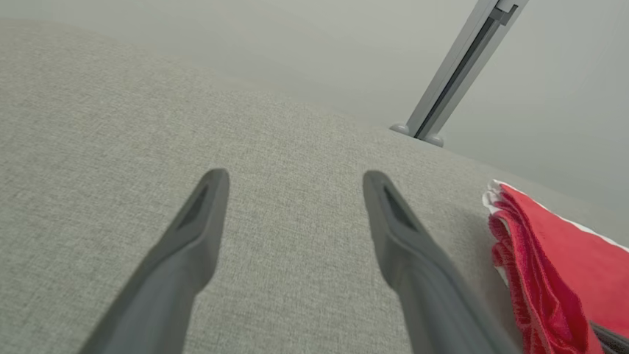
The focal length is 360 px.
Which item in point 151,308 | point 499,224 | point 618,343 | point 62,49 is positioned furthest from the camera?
point 62,49

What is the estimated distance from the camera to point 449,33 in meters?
0.592

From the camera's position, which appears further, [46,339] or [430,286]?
[46,339]

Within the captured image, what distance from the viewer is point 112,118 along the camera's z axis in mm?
264

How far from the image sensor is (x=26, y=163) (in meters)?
0.209

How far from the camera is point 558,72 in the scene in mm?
620

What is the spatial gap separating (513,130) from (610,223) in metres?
0.334

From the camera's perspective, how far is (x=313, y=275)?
8.30 inches

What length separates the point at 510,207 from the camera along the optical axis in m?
0.249

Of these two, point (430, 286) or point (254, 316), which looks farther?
point (254, 316)

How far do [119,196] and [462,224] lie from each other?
0.248 meters

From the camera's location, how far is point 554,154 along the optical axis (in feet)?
2.362

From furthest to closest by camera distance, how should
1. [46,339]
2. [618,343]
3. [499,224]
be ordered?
[499,224] → [618,343] → [46,339]

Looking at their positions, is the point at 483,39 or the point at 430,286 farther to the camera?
the point at 483,39

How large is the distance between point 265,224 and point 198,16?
0.514 m

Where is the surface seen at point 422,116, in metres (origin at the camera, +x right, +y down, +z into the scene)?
(0.213, -0.120, 0.697)

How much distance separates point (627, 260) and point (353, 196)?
0.664 feet

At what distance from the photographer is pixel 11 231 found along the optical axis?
177 mm

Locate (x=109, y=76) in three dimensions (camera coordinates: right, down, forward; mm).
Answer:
(-180, -89, 310)

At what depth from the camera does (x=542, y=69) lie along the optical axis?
621 mm

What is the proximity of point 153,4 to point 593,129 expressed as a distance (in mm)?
841

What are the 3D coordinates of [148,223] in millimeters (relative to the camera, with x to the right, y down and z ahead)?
(-92, 25, 204)

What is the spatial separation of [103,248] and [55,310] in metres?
0.036
